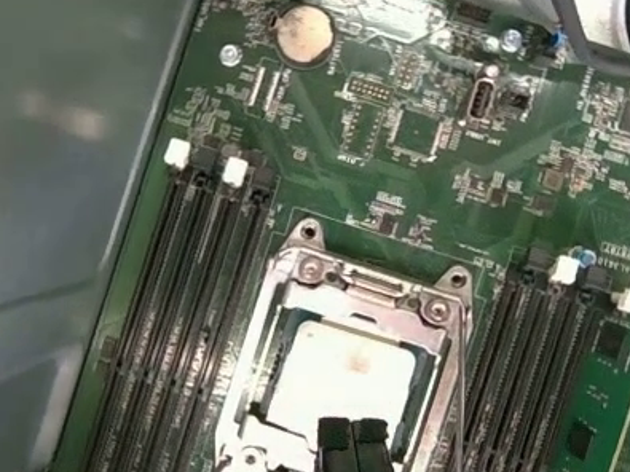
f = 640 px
Query: how far is the spot at pixel (531,19) from the cpu cover at pixel (359,287) in real life
Use centimetres.
Result: 12.0
Query: How far into the scene is the cpu cover at pixel (359,287), counting from the camera in centimetres?
Result: 22.1
Query: Give me the depth of the silvery cpu at pixel (345,380). Use centimetres.
Result: 22.0
Query: So how far away from us is the spot at pixel (150,353) in this picture in centimetres?
Result: 22.6
Query: What's the depth to the spot at pixel (538,259) in centimetres?
Result: 20.8
